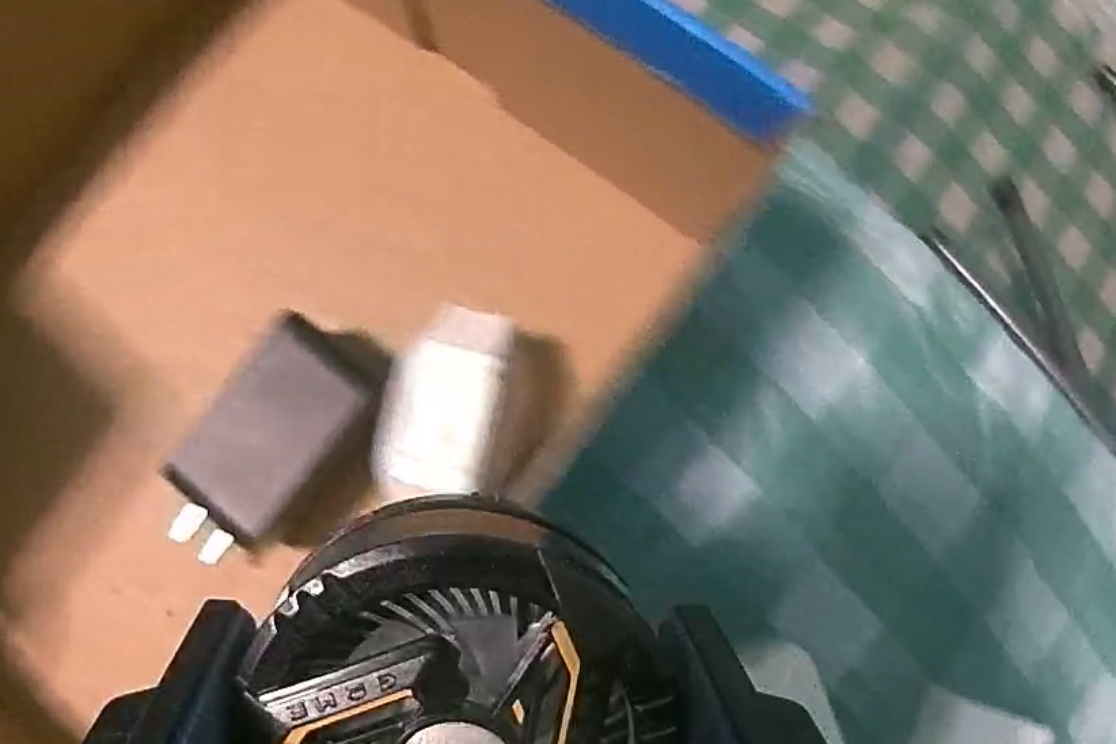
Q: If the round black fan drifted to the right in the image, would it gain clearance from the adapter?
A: Yes.
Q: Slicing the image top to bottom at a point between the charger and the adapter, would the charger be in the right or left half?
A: Right.
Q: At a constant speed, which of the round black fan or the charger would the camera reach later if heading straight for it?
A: The charger.
